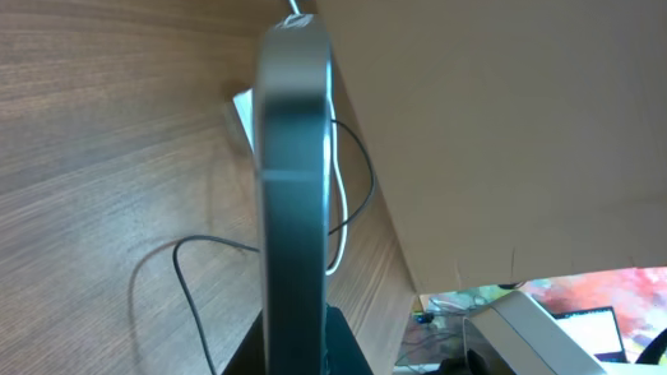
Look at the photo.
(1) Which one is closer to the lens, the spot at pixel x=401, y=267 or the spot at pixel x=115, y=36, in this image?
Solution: the spot at pixel x=115, y=36
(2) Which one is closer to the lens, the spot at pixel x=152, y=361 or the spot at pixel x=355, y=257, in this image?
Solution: the spot at pixel x=152, y=361
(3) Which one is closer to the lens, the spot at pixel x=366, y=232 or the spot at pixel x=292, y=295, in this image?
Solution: the spot at pixel x=292, y=295
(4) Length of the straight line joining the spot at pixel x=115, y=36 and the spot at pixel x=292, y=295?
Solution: about 0.425 m
